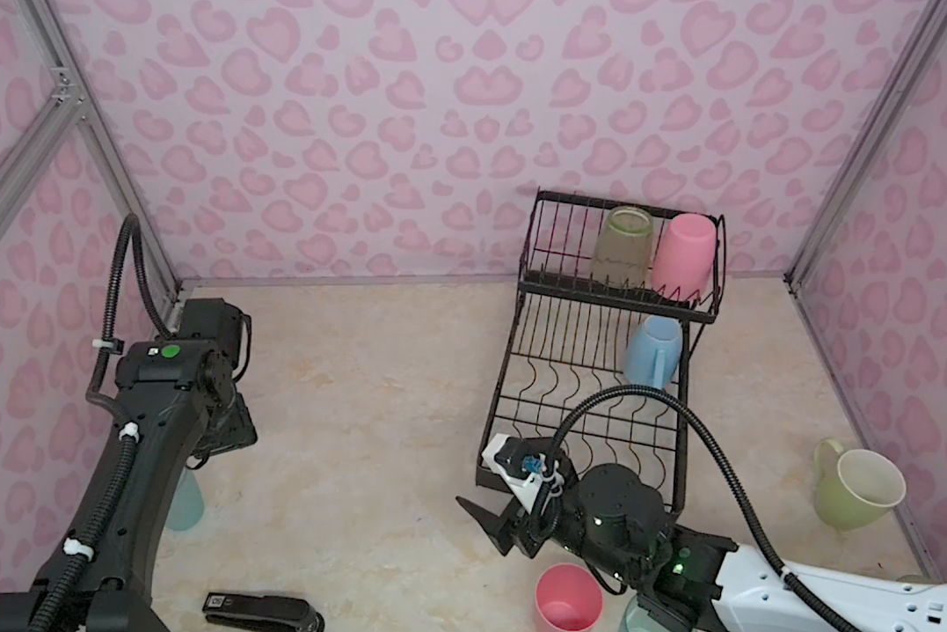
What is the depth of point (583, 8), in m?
0.903
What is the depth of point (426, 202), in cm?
113.3
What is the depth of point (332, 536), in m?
0.920
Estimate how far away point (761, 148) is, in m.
1.059
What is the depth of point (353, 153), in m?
1.060
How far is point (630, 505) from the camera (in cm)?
57.4
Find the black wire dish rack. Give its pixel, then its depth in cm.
(720, 231), 87.0 cm
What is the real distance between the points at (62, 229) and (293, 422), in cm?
43.6
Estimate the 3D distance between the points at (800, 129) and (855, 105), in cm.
8.0
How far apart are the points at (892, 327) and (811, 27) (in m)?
0.471
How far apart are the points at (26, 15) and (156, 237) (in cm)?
40.1
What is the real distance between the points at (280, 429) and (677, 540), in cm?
63.9
